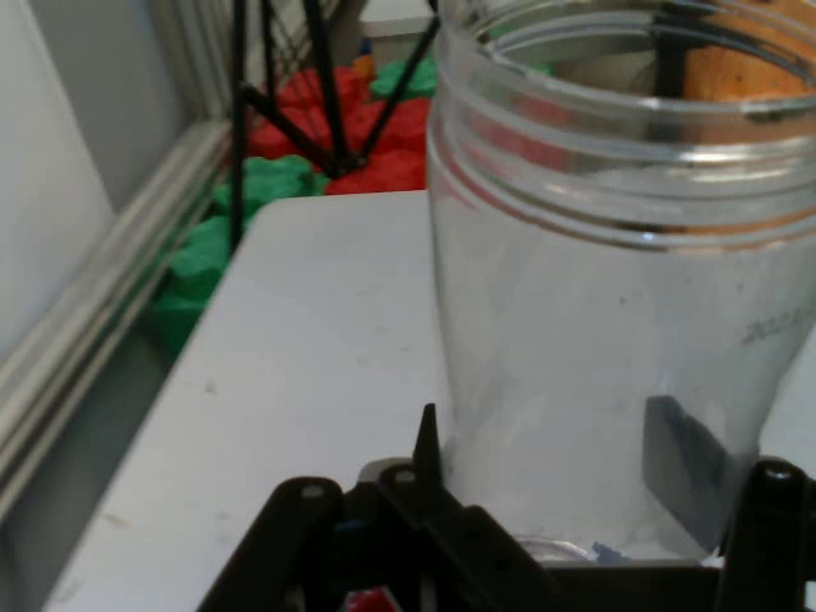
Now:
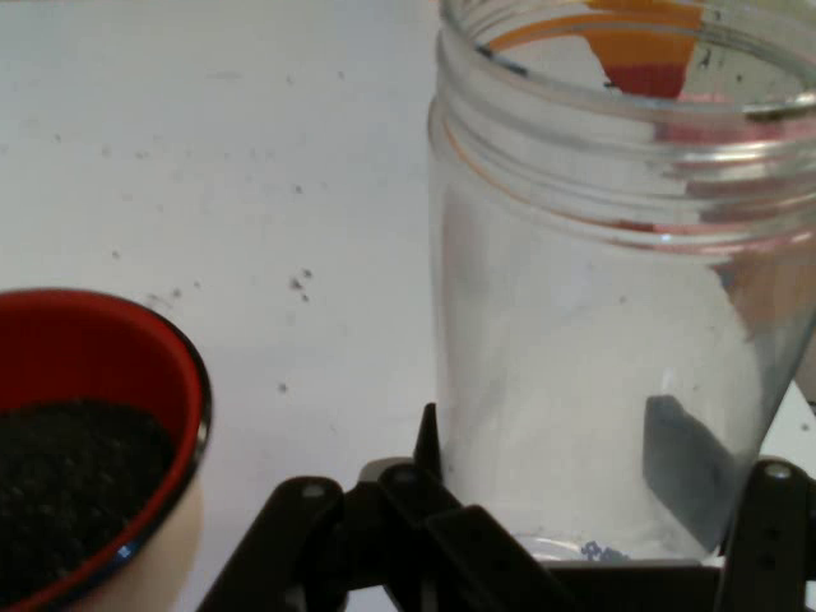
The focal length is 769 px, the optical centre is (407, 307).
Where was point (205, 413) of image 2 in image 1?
out of view
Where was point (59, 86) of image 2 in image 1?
[397, 292]
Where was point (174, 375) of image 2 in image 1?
out of view
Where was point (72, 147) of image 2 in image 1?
[421, 360]
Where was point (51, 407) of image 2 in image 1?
out of view
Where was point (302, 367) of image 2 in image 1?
out of view
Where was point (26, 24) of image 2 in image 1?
[356, 224]
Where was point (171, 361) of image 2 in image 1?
out of view
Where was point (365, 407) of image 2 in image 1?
out of view
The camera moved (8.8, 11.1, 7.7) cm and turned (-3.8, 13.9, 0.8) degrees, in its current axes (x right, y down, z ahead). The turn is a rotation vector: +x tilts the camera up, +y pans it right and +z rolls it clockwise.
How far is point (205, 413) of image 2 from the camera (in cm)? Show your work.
Match in image 1: out of view, so can't triangulate
Depth by eye ≈ 27.0 cm
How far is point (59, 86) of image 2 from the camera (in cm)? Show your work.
Match in image 1: (397, 292)
Lens distortion: small
With the camera's turn undone = (397, 292) rotated by (3.8, -13.9, -0.8) degrees = (205, 241)
Parallax in y = 241 - 86 = 155 px
Pixels from centre = 241 - 307 = -66 px
Depth = (focal length * move down - pixels from centre * move ahead) / parallax = (769 * 11.1 - (-66) * 7.7) / 155 = (8535.9 - (-508.2)) / 155 = 9044.1 / 155 = 58.3 cm
